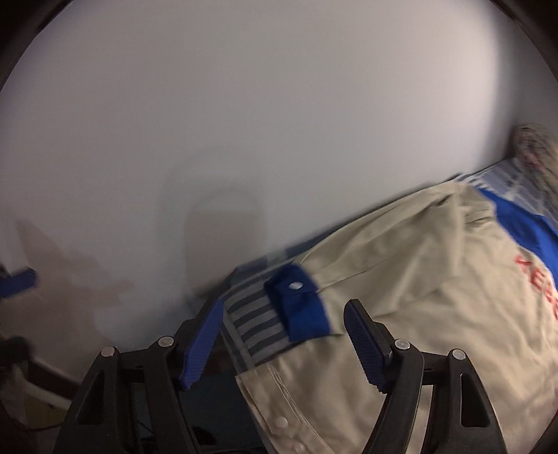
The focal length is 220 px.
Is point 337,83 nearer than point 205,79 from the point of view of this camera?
No

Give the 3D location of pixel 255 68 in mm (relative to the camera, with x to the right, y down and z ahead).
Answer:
(-19, -148, 144)

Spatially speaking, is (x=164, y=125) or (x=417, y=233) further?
(x=417, y=233)

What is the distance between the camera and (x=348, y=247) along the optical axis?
1.038 ft

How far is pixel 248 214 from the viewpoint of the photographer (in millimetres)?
246

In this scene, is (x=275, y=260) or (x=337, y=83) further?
(x=275, y=260)

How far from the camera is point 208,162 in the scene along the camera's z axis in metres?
0.185

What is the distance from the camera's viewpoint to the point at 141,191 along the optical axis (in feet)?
0.543

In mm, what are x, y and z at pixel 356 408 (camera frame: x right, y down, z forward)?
(97, 207, 186)

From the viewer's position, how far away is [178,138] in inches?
6.15

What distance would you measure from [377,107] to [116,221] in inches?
13.39

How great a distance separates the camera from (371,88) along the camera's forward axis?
0.204 metres

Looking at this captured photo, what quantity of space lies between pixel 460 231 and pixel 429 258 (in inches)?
4.51

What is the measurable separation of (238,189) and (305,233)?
0.131m

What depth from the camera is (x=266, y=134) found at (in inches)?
7.65

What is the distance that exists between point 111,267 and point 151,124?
165mm

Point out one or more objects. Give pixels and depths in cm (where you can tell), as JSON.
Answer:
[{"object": "blue cuff", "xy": [300, 307]}, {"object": "jacket", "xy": [419, 297], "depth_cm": 25.7}]

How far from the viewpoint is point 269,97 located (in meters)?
0.169
